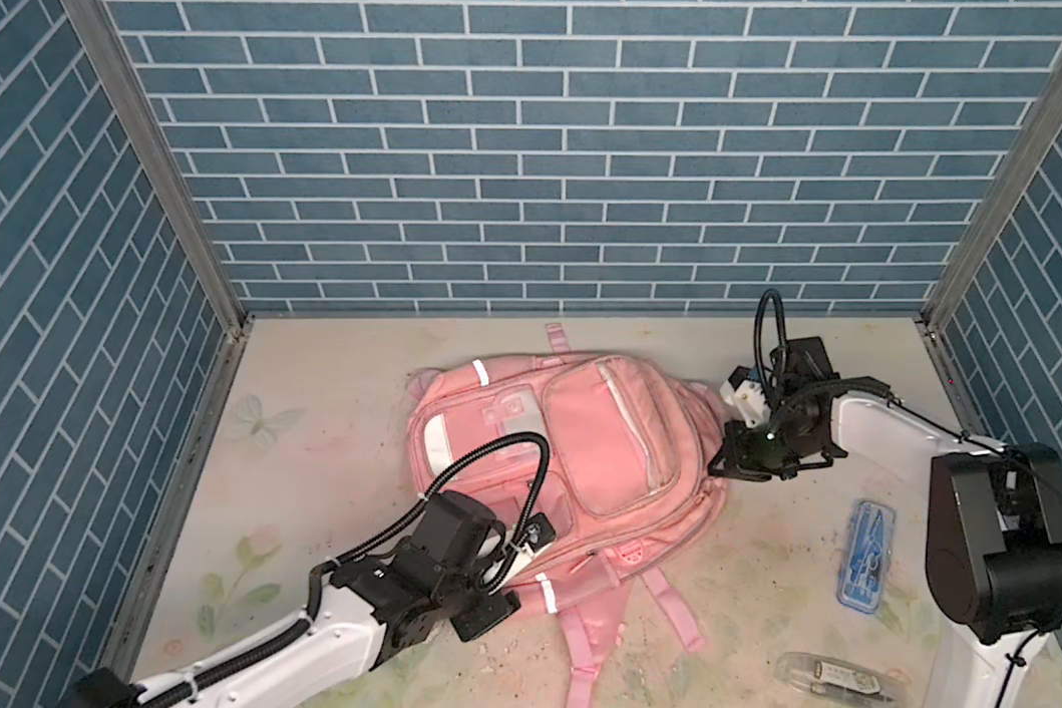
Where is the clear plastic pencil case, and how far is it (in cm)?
(875, 691), 83.7 cm
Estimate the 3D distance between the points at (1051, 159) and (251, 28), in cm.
106.0
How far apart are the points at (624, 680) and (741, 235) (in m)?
0.677
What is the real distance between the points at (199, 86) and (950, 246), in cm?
112.6
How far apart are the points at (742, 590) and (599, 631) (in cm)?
19.5
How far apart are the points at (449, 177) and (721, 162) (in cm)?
39.0
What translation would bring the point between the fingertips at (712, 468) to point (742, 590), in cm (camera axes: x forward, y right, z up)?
-5.7, 2.6, -14.7
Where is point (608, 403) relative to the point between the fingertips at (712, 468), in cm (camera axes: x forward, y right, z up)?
-0.1, -14.0, 8.8
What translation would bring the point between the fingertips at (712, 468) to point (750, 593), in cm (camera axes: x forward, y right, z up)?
-6.0, 3.5, -15.0
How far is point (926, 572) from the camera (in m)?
0.588
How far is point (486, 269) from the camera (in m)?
1.207
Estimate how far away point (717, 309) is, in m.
1.272
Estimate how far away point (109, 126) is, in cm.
94.0
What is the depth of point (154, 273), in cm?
104.6
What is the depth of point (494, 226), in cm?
113.6
